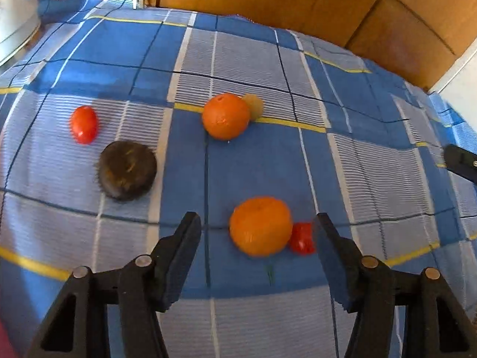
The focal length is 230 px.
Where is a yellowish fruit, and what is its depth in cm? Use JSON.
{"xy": [256, 104], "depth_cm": 20.7}
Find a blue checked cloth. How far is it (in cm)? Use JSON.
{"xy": [346, 141], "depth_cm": 25.4}
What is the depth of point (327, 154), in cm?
23.2
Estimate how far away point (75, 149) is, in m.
0.14
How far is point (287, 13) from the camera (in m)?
0.35
